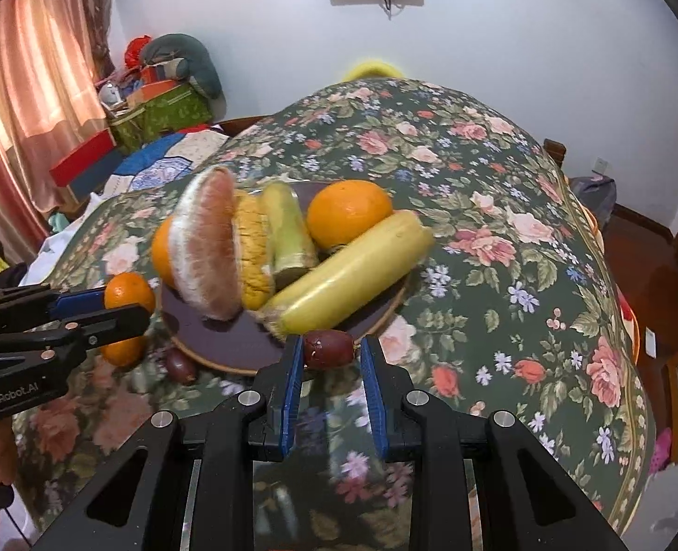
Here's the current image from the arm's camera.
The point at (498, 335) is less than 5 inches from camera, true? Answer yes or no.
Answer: No.
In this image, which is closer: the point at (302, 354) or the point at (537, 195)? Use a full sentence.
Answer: From the camera's viewpoint, the closer of the point at (302, 354) and the point at (537, 195) is the point at (302, 354).
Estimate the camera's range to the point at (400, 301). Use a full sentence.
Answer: Measured from the camera, the point at (400, 301) is 7.2 inches away.
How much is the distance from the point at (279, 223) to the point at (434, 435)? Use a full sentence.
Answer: The point at (434, 435) lies at a distance from the point at (279, 223) of about 6.5 inches.
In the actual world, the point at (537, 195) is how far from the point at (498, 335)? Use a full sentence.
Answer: Going straight from the point at (537, 195) to the point at (498, 335) covers 9.4 inches.
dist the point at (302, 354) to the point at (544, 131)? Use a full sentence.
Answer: The distance separating the point at (302, 354) and the point at (544, 131) is roughly 60.7 inches.
